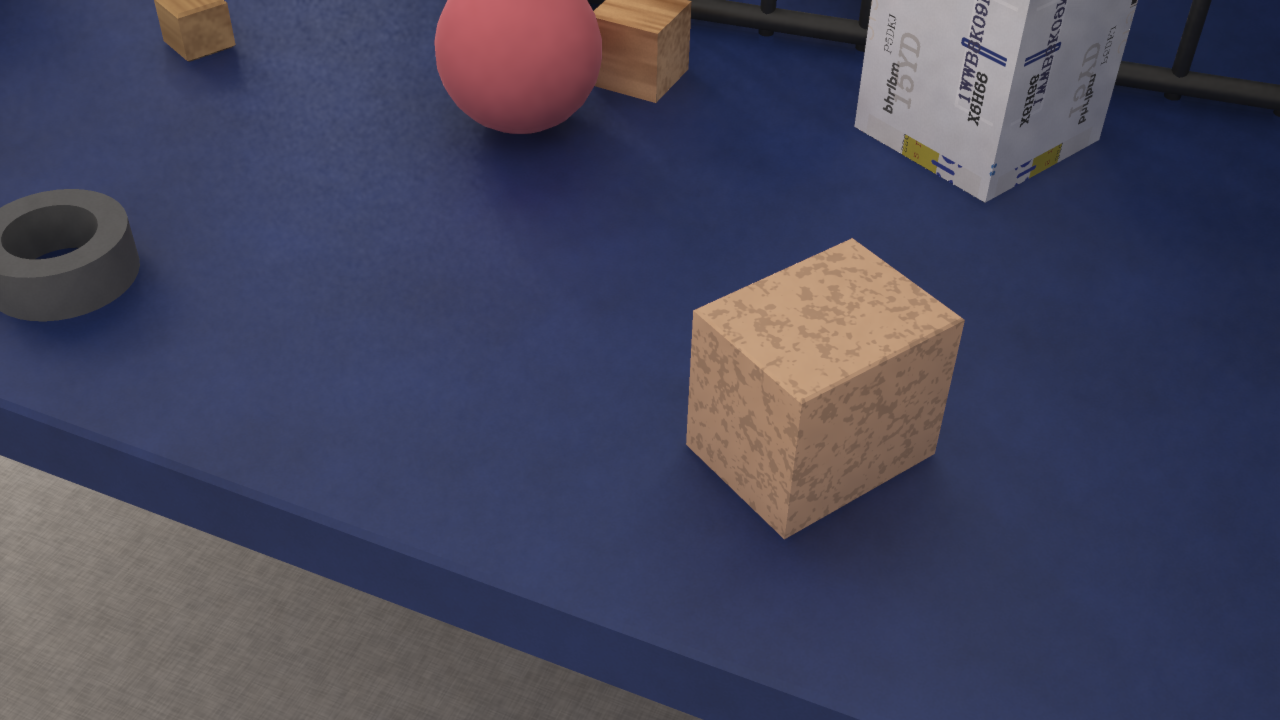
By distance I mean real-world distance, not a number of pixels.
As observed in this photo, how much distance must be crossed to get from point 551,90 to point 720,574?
22.1 centimetres

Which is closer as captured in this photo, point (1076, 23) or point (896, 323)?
point (896, 323)

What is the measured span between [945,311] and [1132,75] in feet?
0.836

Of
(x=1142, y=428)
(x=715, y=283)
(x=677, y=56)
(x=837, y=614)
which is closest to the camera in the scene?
(x=837, y=614)

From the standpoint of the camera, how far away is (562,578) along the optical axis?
1.274 ft

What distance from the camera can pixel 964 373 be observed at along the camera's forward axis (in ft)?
1.497

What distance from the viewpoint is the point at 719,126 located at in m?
0.569

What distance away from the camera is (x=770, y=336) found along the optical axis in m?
0.383

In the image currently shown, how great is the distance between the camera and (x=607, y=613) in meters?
0.379

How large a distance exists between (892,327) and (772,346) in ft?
0.117

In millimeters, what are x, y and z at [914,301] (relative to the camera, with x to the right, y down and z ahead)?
(79, -17, 395)

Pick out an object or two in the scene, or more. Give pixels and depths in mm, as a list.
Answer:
- box (819, 383): 368 mm
- cube (195, 26): 594 mm

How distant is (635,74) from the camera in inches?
22.76

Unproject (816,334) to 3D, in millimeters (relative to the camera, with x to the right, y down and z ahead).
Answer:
(49, -7, 384)

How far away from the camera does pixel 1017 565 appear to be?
394 mm

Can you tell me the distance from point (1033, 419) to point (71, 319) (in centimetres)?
32.5

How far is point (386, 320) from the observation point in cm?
47.2

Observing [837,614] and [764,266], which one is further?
[764,266]
